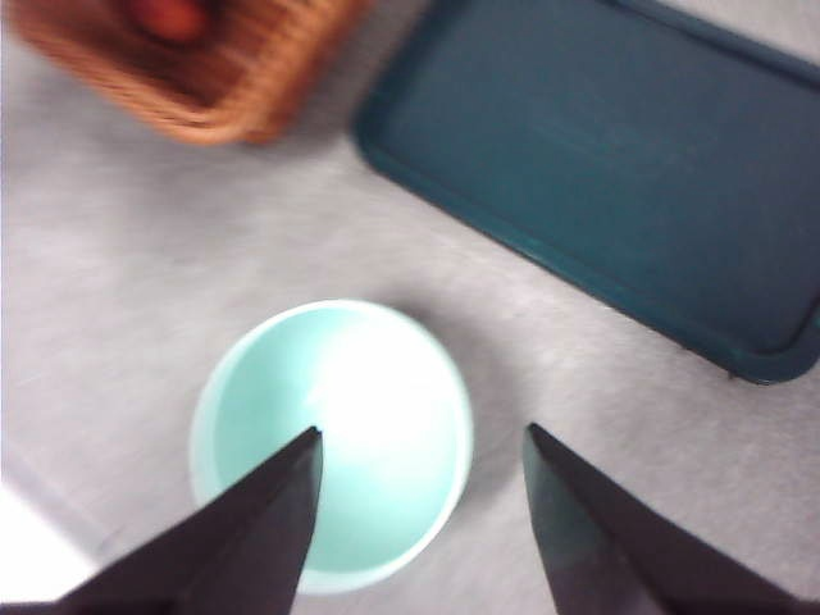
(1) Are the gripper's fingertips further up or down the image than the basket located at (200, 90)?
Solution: down
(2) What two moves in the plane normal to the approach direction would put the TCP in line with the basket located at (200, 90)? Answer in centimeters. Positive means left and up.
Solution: (13.6, 6.7)
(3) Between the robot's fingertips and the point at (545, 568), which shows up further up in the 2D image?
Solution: the robot's fingertips
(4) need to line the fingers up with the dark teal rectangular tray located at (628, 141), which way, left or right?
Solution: right
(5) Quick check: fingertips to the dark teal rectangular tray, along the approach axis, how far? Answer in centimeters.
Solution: 21.4
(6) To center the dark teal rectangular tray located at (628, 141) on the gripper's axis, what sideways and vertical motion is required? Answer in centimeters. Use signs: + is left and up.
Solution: (-11.0, 4.2)
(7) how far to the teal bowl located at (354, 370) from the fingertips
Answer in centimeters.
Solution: 18.9
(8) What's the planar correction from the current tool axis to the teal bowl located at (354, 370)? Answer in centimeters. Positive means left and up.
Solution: (3.6, -7.2)
